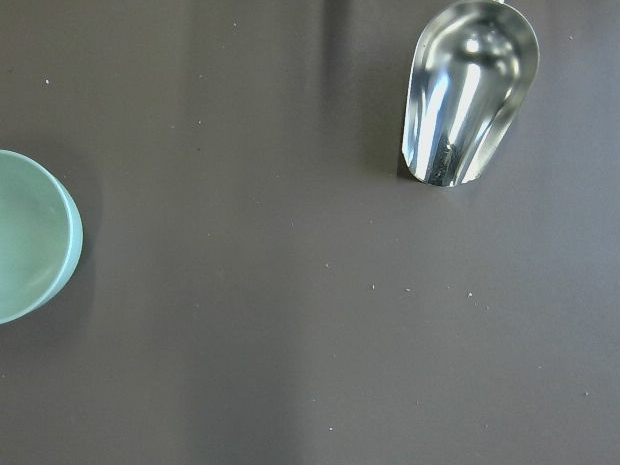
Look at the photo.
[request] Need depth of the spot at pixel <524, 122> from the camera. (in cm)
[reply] About 39.8 cm.
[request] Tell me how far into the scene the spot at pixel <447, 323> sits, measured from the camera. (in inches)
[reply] 15.2 in.
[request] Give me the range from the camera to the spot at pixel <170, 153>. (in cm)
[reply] The camera is 40.9 cm from the spot at pixel <170, 153>.
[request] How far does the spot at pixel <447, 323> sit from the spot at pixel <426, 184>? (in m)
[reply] Roughly 0.119 m in a straight line.
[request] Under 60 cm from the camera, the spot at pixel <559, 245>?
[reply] yes
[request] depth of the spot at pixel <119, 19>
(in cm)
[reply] Roughly 42.2 cm.
